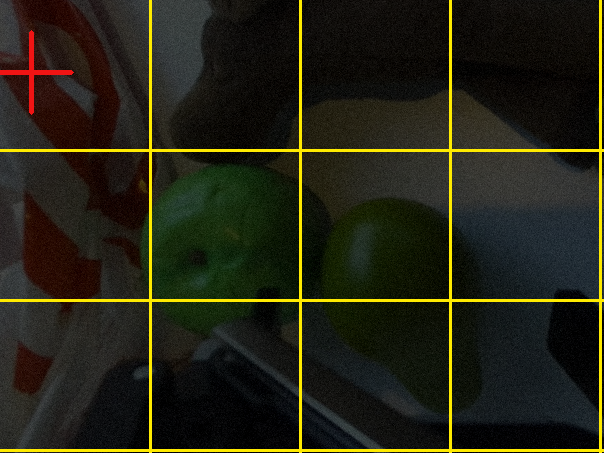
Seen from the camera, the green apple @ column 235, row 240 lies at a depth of 18.5 centimetres.
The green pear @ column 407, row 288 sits 16.7 centimetres from the camera.
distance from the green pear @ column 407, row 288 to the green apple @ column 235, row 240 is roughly 6.4 centimetres
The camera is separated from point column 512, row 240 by 21.8 centimetres.
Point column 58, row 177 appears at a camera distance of 20.7 centimetres.
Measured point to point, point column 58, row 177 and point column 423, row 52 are 15.0 centimetres apart.
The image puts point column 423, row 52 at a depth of 18.1 centimetres.
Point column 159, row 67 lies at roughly 27.7 centimetres from the camera.
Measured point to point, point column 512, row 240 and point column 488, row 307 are 3.2 centimetres apart.
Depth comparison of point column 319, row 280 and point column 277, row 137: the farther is point column 277, row 137.
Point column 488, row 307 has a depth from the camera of 22.4 centimetres.
